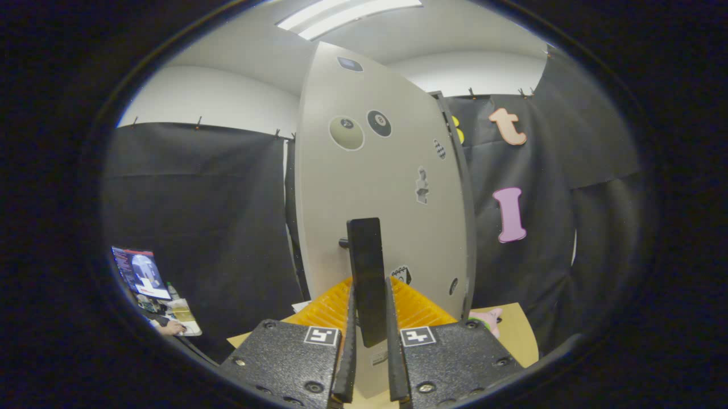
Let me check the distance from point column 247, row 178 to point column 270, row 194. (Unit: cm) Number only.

20.6

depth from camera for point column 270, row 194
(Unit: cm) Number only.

112.8

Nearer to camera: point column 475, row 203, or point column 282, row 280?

point column 475, row 203

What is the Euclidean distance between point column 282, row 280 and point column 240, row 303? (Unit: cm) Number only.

36.6

